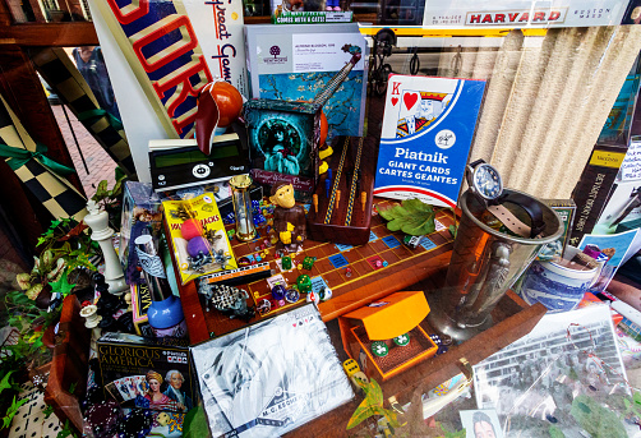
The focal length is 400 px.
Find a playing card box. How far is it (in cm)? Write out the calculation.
Position in the image: (427, 138)
Opposite edges: (409, 198), (443, 78)
Apparent span = sqrt((443 - 409)^2 + (198 - 78)^2) = 125 px
Real span ≈ 22.8 cm
Distance from the camera = focal length * real span / apparent span = 400 * 22.8 / 125 = 73.0 cm
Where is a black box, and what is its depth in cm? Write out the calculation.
Position in the image: (144, 369)
Opposite edges: (98, 353), (197, 392)
Apparent span = sqrt((197 - 98)^2 + (392 - 353)^2) = 106 px
Real span ≈ 14.3 cm
Distance from the camera = focal length * real span / apparent span = 400 * 14.3 / 106 = 54.0 cm
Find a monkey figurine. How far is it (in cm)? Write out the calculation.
Position in the image: (287, 217)
Opposite edges: (281, 181), (294, 252)
Apparent span = sqrt((294 - 281)^2 + (252 - 181)^2) = 72 px
Real span ≈ 12.1 cm
Distance from the camera = focal length * real span / apparent span = 400 * 12.1 / 72 = 67.2 cm
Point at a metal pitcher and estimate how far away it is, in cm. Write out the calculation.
Position in the image: (484, 267)
Opposite edges: (441, 332), (533, 197)
Apparent span = sqrt((533 - 441)^2 + (332 - 197)^2) = 163 px
Real span ≈ 22.6 cm
Distance from the camera = focal length * real span / apparent span = 400 * 22.6 / 163 = 55.5 cm
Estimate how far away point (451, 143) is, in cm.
72.5
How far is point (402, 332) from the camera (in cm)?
55.6
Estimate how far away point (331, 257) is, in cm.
66.4
